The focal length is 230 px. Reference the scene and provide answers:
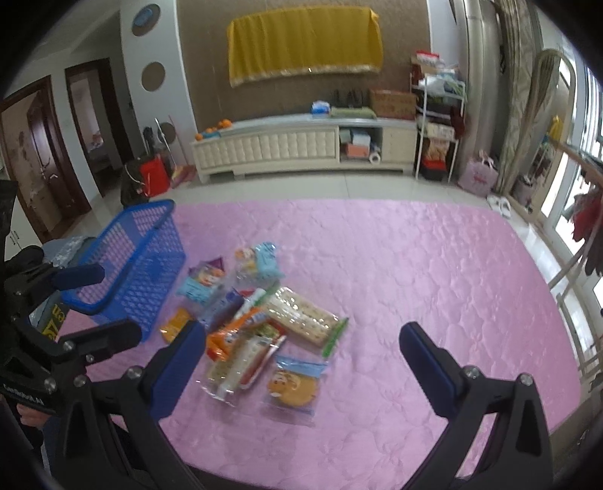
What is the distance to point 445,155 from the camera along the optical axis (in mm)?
1308

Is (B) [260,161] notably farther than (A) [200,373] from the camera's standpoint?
Yes

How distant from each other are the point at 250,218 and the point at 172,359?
46.5 cm

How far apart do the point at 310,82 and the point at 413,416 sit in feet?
6.238

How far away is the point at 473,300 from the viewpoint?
0.993ft

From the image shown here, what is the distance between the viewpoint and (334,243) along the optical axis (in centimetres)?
43.1

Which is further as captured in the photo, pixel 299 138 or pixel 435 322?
pixel 299 138

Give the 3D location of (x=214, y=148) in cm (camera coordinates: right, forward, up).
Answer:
(-65.0, 147.9, 79.1)

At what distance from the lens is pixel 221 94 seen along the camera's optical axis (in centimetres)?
145.1

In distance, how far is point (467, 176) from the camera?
4.200 feet

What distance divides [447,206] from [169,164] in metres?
2.129

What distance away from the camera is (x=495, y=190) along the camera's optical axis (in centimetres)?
127.3

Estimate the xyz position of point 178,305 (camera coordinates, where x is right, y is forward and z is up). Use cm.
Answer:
(-21.6, 35.2, -8.5)

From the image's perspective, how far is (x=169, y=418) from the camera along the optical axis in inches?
8.36

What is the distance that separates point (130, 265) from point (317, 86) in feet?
5.773

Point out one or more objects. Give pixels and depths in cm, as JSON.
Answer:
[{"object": "red bag", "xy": [153, 175], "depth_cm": 156.1}, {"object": "low cream TV cabinet", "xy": [301, 146], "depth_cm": 146.3}, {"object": "metal shelf rack", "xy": [437, 124], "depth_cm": 115.5}]

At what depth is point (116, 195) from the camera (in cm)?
191.6

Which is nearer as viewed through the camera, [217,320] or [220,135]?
[217,320]
